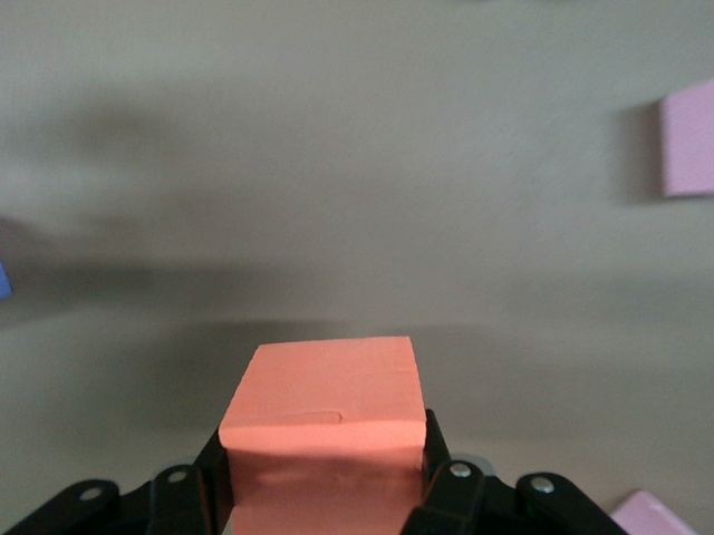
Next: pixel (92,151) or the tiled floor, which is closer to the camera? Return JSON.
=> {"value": null}
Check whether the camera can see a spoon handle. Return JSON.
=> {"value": false}
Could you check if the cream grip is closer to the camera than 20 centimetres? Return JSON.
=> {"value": null}
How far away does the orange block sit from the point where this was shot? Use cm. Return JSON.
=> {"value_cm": 12.8}
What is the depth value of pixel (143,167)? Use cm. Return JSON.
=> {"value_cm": 27.5}
